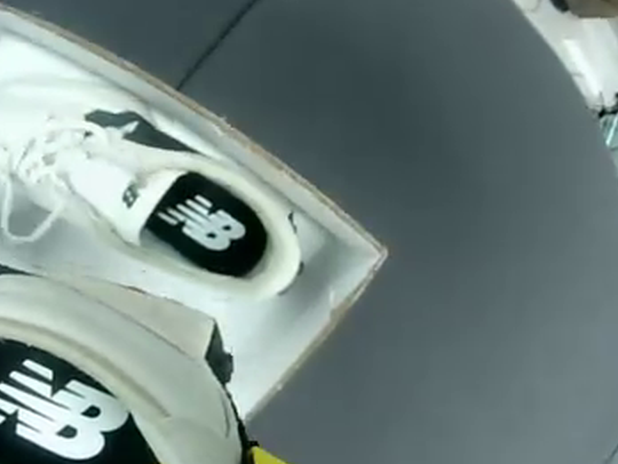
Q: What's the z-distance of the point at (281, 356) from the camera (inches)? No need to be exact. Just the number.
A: 10
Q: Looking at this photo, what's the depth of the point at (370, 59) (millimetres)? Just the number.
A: 322
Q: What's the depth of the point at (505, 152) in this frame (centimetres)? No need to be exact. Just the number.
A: 37
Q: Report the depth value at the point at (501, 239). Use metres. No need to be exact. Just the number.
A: 0.39
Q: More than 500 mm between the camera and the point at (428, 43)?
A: no
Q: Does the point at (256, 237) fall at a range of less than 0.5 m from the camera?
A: yes
